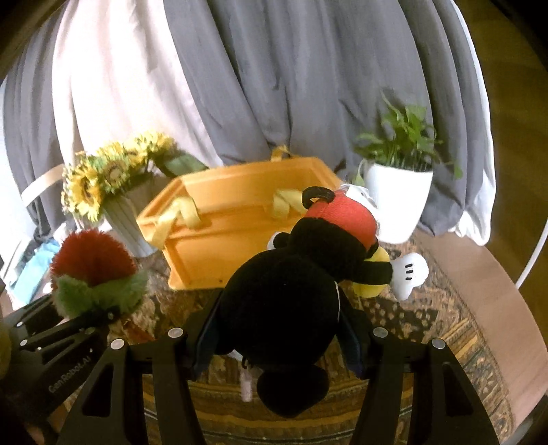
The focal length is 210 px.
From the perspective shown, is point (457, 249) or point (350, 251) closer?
point (350, 251)

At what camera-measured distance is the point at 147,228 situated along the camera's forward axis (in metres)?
0.250

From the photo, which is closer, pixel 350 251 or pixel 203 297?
pixel 350 251

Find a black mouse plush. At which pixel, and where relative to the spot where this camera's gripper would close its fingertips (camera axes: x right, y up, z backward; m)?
(291, 291), offset (0.005, 0.012, 0.040)

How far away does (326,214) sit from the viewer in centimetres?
10.6

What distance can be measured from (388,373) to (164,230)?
0.893 feet

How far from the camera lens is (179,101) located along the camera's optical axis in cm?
40.5

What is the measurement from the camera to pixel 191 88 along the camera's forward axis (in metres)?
0.402

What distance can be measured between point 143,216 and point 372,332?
30.2cm

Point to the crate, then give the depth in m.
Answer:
(236,212), 0.250 m

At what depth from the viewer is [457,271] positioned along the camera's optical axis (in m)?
0.286

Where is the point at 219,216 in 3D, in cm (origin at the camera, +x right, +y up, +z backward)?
(-7.1, 2.2, -25.1)

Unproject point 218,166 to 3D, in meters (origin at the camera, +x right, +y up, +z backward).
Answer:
(-0.158, 0.182, -0.523)

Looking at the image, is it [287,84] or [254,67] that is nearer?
[254,67]

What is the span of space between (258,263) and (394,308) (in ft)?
0.833

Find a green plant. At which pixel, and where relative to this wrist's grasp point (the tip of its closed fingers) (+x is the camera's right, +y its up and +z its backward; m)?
[406,137], offset (0.203, 0.192, -0.135)

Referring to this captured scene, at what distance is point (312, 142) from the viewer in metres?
0.410

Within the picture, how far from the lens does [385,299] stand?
0.274 metres

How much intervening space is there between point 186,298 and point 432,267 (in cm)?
43.2

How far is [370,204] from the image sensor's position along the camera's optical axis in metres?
0.109
